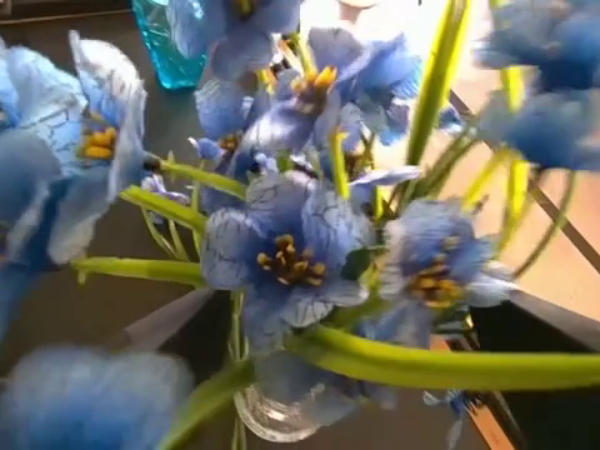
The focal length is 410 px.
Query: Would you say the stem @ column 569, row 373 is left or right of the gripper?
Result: right
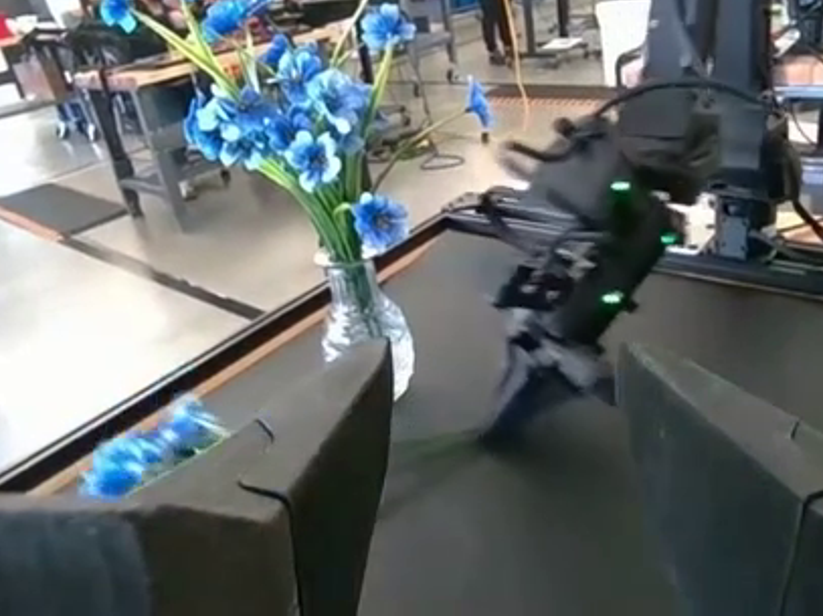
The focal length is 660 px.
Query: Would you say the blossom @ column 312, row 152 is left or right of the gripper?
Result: left
